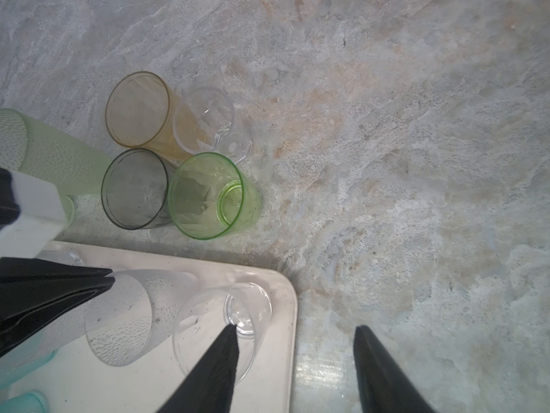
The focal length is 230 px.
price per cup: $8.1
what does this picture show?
it shows a bunch of clear and tinted cups, some on a pale tray and some beside it, with black gripper fingers at the edges of the view.

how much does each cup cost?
each cup costs $8.1.

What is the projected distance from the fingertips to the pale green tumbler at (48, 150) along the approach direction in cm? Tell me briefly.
It's 18.3 cm.

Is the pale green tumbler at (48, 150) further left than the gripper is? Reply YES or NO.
YES

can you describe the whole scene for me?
several see-through cups in green, amber, grey and clear are grouped on the left side, seen from above. a pale tray in the lower left holds more of them, and black gripper parts poke in from the left and bottom. the right side is mostly bare grey surface.

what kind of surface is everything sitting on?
it's a mottled grey, stone-looking surface with some brownish patches.

